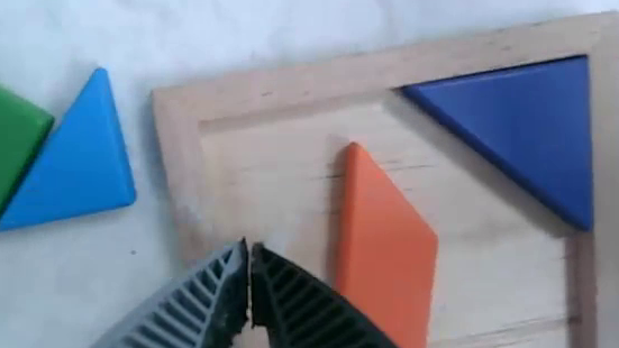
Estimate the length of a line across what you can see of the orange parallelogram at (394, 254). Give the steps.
Physical span ≈ 2.7 cm
Opposite edges: (339, 249), (435, 258)
Apparent span = √((435 - 339)² + (258 - 249)²) = 96 px
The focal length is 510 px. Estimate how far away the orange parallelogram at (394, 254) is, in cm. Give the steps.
Depth = focal length × physical span / apparent span = 510 × 2.7 / 96 = 14.3 cm
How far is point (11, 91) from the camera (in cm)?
12.7
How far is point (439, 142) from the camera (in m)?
0.14
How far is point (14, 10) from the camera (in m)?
0.12
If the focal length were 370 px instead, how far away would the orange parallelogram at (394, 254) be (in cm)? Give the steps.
Depth = focal length × physical span / apparent span = 370 × 2.7 / 96 = 10.4 cm
